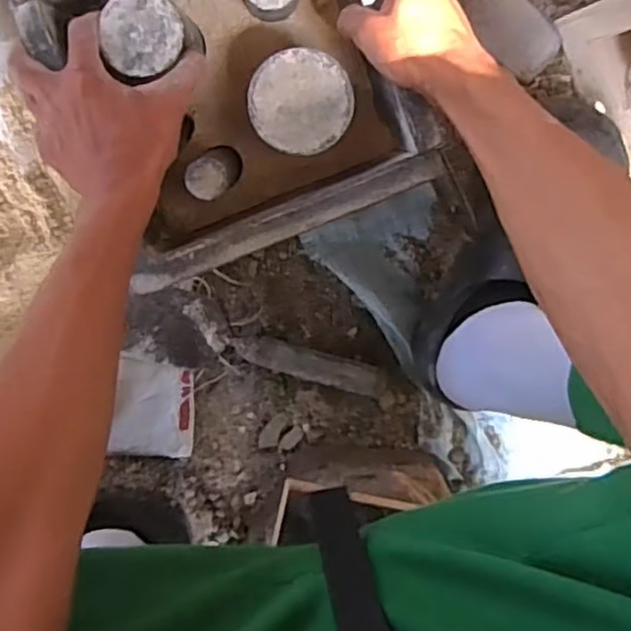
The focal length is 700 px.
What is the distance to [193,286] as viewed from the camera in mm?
621

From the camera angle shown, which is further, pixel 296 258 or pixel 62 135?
pixel 296 258

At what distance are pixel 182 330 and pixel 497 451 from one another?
1.008 feet

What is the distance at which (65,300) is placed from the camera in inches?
14.06

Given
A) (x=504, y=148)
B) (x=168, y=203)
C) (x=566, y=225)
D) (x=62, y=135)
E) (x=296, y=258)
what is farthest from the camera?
(x=296, y=258)

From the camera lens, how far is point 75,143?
0.42 metres

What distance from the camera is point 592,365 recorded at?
0.33 meters

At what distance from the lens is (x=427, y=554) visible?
1.344 feet

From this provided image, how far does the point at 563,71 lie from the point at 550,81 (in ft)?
0.04

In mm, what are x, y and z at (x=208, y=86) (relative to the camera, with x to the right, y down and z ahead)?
(-84, -181, 530)

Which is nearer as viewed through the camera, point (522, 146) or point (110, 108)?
point (522, 146)

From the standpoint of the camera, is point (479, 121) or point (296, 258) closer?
point (479, 121)

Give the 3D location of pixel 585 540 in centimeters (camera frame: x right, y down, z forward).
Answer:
(12.9, 10.6, 36.8)

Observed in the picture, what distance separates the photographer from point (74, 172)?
0.43m

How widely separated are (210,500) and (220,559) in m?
0.25

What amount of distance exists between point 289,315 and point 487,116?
11.75 inches

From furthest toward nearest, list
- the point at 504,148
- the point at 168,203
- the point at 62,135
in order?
1. the point at 168,203
2. the point at 62,135
3. the point at 504,148

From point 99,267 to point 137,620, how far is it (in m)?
0.18

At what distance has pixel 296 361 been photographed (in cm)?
62.6

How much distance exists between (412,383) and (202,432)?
0.20 metres

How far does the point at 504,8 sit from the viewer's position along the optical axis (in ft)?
1.87

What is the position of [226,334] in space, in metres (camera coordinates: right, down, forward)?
(-0.080, 0.015, 0.633)

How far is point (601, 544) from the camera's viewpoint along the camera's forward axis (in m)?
0.36
